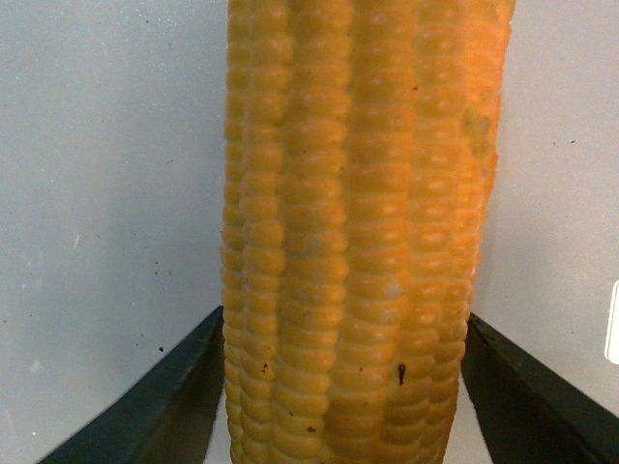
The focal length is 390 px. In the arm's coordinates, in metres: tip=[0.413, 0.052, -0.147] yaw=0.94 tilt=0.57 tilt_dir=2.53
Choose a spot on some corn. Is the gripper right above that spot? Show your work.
Corn: pixel (359, 233)
Spot straight below the gripper: (340, 322)
Error right in the picture ~ -0.001 m
Error up in the picture ~ 0.022 m
Picture right, in the arm's axes = (cos(yaw), sin(yaw)) = (cos(0.94), sin(0.94)) = (0.590, 0.808)
Picture up, in the arm's axes = (-sin(yaw), cos(yaw)) = (-0.808, 0.590)
Move = error right * picture right + error up * picture up = -0.001 * (0.590, 0.808) + 0.022 * (-0.808, 0.590) = (-0.018, 0.012) m
Goal = tip + move = (0.413, 0.052) + (-0.018, 0.012) = (0.395, 0.064) m
Length of the move = sqrt((-0.018)**2 + 0.012**2) = 0.022 m
Lined up (within 0.02 m)? 0.022 >= 0.02, so no
